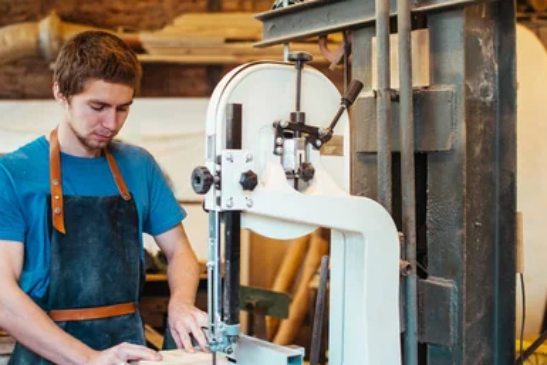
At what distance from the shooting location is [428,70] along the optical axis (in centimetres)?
203

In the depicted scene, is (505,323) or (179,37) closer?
(505,323)

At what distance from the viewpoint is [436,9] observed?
1.94 m

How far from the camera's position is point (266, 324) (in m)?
5.02

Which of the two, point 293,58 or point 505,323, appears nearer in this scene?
point 293,58

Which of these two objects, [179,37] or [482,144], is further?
[179,37]

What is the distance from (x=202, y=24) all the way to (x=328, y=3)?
133 inches

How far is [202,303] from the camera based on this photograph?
4.21 metres

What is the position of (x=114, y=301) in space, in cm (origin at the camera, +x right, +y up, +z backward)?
(-40, -30, -199)

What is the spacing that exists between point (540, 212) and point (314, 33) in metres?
2.26

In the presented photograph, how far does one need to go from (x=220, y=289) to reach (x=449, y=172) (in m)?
0.71

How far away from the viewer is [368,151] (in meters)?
2.17

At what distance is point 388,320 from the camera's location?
5.61 feet

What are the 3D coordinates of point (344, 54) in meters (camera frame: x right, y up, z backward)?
(0.21, 0.38, -2.28)

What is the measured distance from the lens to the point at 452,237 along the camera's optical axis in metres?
1.96

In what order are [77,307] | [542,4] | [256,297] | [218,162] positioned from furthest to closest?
1. [542,4]
2. [256,297]
3. [77,307]
4. [218,162]

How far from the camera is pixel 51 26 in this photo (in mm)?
5300

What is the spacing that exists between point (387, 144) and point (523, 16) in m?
3.63

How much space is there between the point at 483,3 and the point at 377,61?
30cm

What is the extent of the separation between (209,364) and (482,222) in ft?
2.63

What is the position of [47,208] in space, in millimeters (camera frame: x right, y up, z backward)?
(-548, -62, -1910)

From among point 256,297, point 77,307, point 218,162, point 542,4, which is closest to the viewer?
point 218,162

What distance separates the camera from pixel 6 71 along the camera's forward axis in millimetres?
5863
